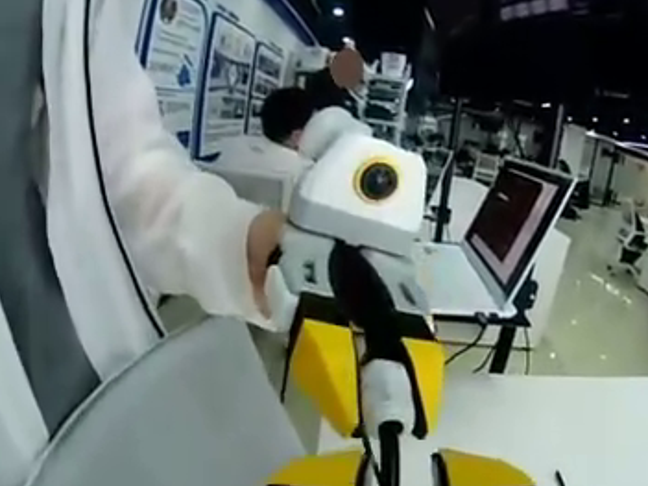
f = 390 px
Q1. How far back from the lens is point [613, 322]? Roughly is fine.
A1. 2.5m.

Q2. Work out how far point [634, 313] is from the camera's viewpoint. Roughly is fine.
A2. 2.6m.

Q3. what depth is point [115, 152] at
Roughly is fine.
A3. 0.3m.

